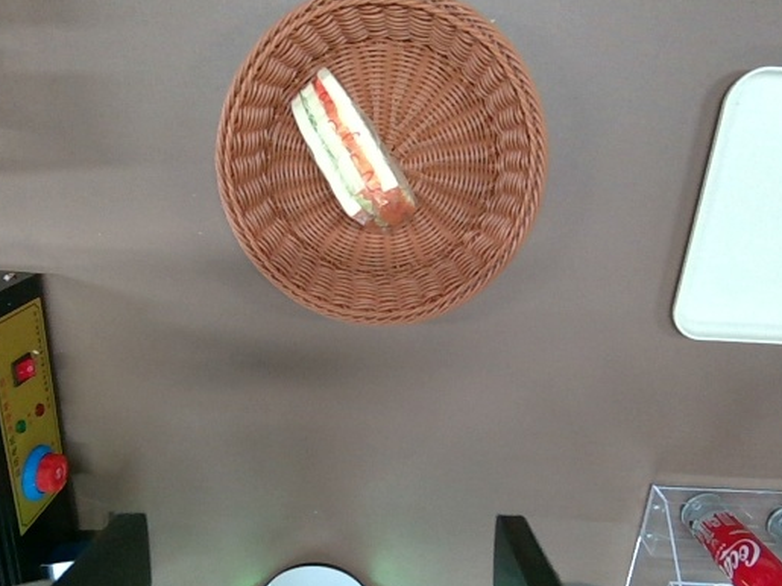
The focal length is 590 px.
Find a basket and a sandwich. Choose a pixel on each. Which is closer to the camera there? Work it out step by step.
Basket: at (480, 192), depth ≈ 56.9 cm
Sandwich: at (354, 149), depth ≈ 47.0 cm
Compare the depths: 47.0 < 56.9
Answer: sandwich
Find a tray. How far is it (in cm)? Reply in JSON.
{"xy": [776, 208], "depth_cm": 58.2}
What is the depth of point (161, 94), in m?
0.56
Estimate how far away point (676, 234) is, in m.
0.59
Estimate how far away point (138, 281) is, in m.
0.62
